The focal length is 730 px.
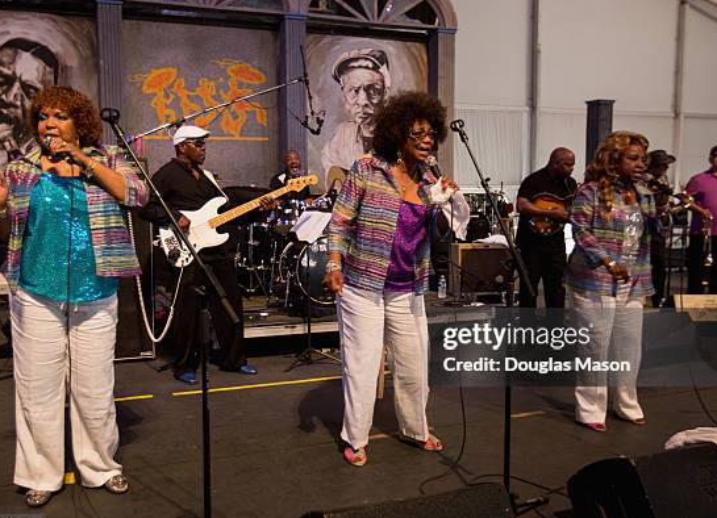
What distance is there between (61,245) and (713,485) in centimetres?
311

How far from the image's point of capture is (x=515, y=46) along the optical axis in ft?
54.1

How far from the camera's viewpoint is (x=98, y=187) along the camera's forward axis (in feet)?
11.7

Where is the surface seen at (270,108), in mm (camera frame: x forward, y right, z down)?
(11365, -1380, -2359)

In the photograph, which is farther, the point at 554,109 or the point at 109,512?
the point at 554,109

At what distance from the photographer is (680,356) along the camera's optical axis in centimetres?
684

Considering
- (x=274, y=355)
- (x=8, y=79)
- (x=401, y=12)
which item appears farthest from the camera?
(x=401, y=12)

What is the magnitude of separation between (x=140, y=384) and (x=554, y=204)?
13.7ft

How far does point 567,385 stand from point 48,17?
8333mm

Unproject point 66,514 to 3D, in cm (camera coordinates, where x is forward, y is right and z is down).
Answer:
(360, -144, 126)

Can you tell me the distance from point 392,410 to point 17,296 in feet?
9.21

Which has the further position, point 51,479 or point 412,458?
point 412,458

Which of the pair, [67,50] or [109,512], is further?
[67,50]

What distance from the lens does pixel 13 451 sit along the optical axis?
454cm

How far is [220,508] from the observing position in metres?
3.72

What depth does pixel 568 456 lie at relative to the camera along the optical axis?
4430 millimetres

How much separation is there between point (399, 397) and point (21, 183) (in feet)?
7.97

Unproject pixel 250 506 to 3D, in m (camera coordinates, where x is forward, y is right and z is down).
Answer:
(3.73, -0.55, 1.27)

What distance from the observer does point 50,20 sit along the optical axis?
9.90m

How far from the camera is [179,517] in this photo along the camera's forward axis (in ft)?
11.9

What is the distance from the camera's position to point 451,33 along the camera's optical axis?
12.0 metres

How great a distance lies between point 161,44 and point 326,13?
8.50 feet

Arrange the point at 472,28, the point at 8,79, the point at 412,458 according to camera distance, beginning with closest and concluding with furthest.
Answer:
the point at 412,458 → the point at 8,79 → the point at 472,28
